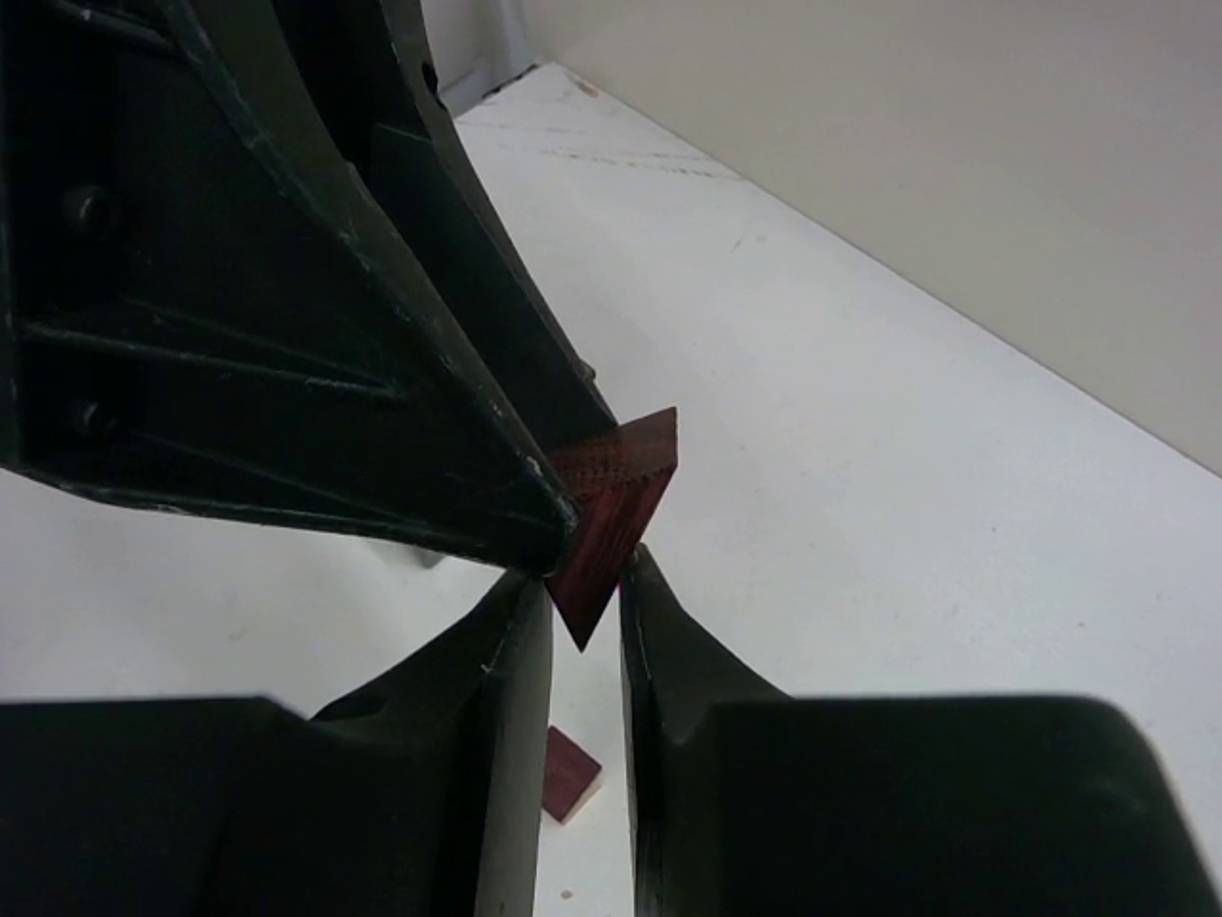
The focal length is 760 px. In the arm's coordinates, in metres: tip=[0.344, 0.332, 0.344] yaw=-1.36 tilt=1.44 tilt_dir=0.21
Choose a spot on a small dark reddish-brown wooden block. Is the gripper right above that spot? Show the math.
Small dark reddish-brown wooden block: pixel (569, 772)
Spot straight below the gripper: (588, 561)
Offset right in the picture ≈ -0.016 m
Offset up in the picture ≈ -0.001 m
Picture right, in the arm's axes = (cos(yaw), sin(yaw)) = (cos(-1.36), sin(-1.36)) = (0.209, -0.978)
Picture up, in the arm's axes = (-sin(yaw), cos(yaw)) = (0.978, 0.209)
Move = offset right * picture right + offset up * picture up = -0.016 * (0.209, -0.978) + (-0.001) * (0.978, 0.209) = (-0.004, 0.015) m
Goal = tip + move = (0.344, 0.332) + (-0.004, 0.015) = (0.340, 0.347) m
Length of the move = sqrt((-0.004)^2 + 0.015^2) = 0.016 m
Lined up (within 0.02 m)? 0.016 < 0.02, so yes
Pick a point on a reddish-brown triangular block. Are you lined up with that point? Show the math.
Reddish-brown triangular block: pixel (617, 472)
Spot straight below the gripper: (588, 561)
Offset right in the picture ≈ 0.005 m
Offset up in the picture ≈ 0.006 m
Picture right, in the arm's axes = (cos(yaw), sin(yaw)) = (cos(-1.36), sin(-1.36)) = (0.209, -0.978)
Picture up, in the arm's axes = (-sin(yaw), cos(yaw)) = (0.978, 0.209)
Move = offset right * picture right + offset up * picture up = 0.005 * (0.209, -0.978) + 0.006 * (0.978, 0.209) = (0.007, -0.004) m
Goal = tip + move = (0.344, 0.332) + (0.007, -0.004) = (0.351, 0.328) m
Length of the move = sqrt(0.007^2 + (-0.004)^2) = 0.008 m
Lined up (within 0.02 m)? 0.008 < 0.02, so yes
